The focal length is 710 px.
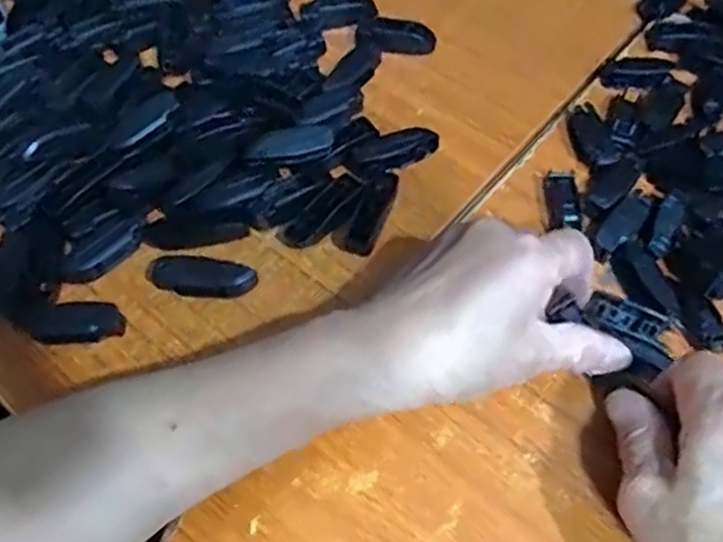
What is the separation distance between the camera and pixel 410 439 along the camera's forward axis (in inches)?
13.79

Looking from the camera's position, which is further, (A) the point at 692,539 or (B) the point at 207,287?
(B) the point at 207,287

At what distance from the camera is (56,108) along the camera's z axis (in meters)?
0.458

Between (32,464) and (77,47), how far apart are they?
12.30 inches

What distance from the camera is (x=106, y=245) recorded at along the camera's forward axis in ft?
1.330

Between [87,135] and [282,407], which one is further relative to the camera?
[87,135]

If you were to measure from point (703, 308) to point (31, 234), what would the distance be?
37.5 centimetres

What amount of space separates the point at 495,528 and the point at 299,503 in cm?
9.2

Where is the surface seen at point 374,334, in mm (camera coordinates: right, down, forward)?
(6, 28, 309)

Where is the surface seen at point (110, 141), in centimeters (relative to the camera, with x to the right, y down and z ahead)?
(-15.2, -7.8, 43.1)

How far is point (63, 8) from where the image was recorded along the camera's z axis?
0.515 metres

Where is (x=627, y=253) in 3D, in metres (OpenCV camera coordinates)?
(0.148, -0.010, 0.393)

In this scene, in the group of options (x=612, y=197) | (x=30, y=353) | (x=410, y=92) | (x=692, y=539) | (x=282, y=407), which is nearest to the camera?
(x=692, y=539)

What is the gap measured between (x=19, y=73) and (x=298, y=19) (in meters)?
0.193

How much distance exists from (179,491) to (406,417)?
0.378 feet

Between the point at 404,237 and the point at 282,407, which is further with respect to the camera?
the point at 404,237

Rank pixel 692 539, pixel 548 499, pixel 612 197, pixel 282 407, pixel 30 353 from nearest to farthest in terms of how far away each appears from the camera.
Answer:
pixel 692 539 < pixel 282 407 < pixel 548 499 < pixel 30 353 < pixel 612 197

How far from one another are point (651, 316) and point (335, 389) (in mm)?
177

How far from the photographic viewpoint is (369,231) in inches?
16.18

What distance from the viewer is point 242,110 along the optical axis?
446 mm

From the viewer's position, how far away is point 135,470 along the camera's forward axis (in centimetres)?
29.5

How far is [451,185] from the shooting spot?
0.440 m

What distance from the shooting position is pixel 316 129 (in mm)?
446
